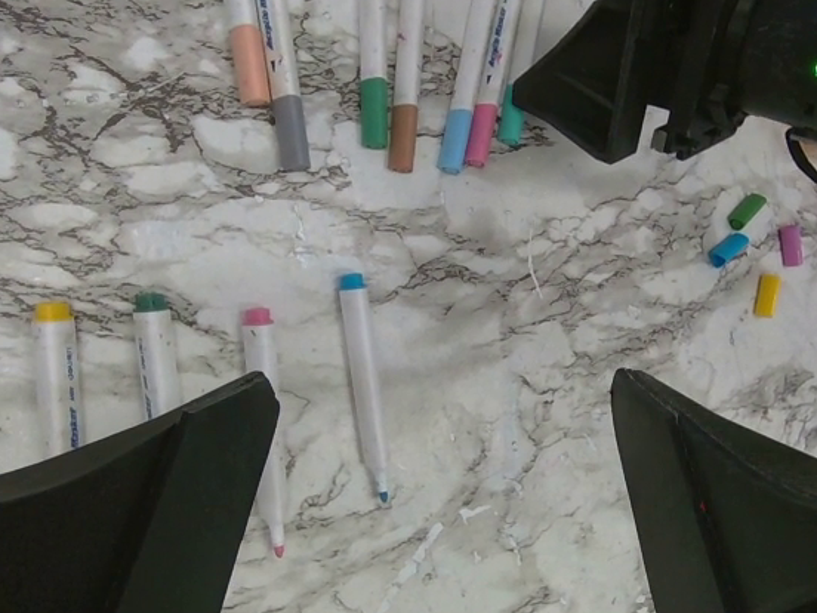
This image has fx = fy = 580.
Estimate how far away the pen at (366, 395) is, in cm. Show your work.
True size ≈ 10.9 cm
Edge pixels: (351, 273), (379, 497)
Size in the image = √((379 - 351)² + (497 - 273)²) = 226 px
Distance from the camera = focal length · true size / size in the image = 580 · 10.9 / 226 = 28.0 cm
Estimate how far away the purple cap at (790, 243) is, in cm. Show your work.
True size ≈ 3.0 cm
Edge pixels: (789, 225), (793, 265)
Size in the image = √((793 - 789)² + (265 - 225)²) = 40 px
Distance from the camera = focal length · true size / size in the image = 580 · 3.0 / 40 = 43.5 cm
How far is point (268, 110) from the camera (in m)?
0.253
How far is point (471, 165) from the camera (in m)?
0.301
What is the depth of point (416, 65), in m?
0.275
